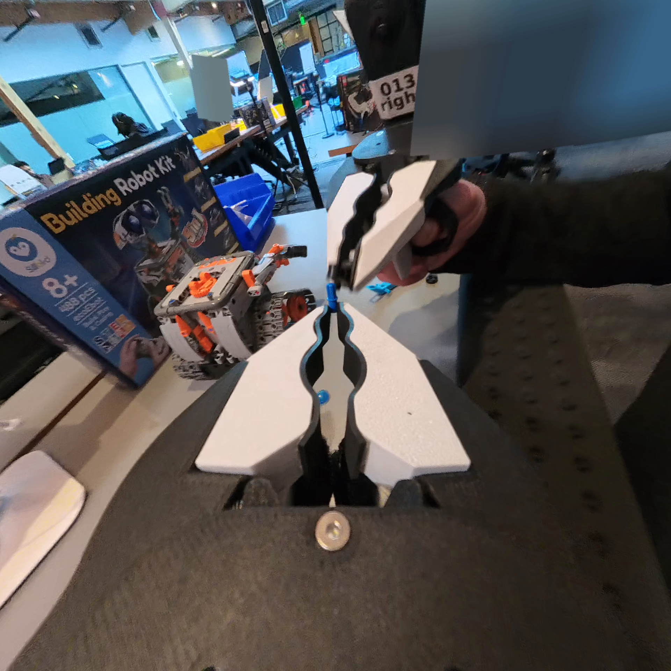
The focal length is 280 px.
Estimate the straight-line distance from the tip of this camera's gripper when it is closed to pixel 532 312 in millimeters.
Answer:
223

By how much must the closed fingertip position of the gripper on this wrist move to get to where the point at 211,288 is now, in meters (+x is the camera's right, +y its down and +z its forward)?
(-0.126, -0.033, 0.136)

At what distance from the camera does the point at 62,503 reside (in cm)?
28.8

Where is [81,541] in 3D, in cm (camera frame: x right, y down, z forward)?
(-23.2, 18.9, 25.8)

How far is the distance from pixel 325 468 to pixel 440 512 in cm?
20.4

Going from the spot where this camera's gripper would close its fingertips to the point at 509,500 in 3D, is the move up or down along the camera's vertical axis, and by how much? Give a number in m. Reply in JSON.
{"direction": "down", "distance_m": 0.049}

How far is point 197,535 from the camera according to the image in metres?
0.05

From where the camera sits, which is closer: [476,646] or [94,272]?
[476,646]

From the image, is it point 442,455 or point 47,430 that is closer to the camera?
point 442,455

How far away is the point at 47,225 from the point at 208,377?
22.5cm

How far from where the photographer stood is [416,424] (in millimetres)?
73

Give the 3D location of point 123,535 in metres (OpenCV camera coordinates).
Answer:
(-0.039, 0.037, 0.052)

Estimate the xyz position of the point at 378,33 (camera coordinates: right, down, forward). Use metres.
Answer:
(0.026, -0.181, 0.168)

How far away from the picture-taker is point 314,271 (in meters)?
0.48

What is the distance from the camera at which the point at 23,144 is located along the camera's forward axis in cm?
470.6

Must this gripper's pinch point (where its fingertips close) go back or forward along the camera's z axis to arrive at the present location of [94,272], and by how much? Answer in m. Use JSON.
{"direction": "forward", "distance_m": 0.178}

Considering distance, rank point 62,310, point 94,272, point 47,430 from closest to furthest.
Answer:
point 62,310
point 94,272
point 47,430

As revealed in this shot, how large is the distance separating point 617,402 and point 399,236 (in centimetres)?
115.7

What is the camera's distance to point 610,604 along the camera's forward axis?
13.6cm

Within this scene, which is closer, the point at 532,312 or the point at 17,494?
the point at 532,312

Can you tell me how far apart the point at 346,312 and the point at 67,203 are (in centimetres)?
37.1

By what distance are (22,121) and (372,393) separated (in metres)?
7.40

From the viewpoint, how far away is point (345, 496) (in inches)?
9.04

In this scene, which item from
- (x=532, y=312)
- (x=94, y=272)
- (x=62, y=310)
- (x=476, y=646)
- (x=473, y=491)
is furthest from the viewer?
(x=94, y=272)

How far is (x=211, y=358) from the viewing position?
12.83 inches

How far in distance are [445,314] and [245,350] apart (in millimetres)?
227

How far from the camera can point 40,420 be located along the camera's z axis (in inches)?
15.80
